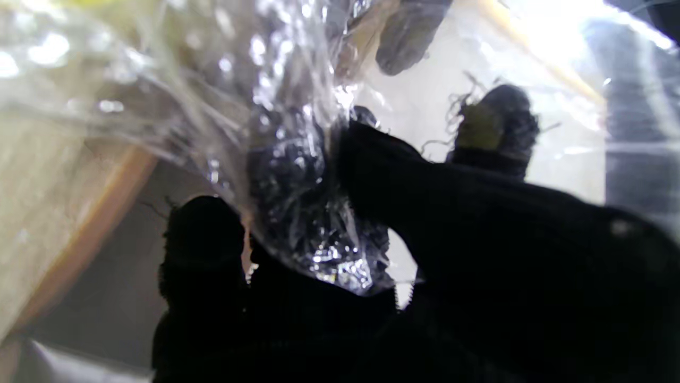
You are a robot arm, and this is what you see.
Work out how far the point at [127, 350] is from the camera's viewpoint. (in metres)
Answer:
0.355 metres
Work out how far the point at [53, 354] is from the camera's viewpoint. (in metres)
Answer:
0.330 metres
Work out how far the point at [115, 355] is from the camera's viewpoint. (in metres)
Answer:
0.349 metres
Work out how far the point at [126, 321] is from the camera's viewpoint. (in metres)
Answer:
0.363 metres
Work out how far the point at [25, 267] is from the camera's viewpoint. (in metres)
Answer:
0.255 metres
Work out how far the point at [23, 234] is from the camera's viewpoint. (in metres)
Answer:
0.226 metres
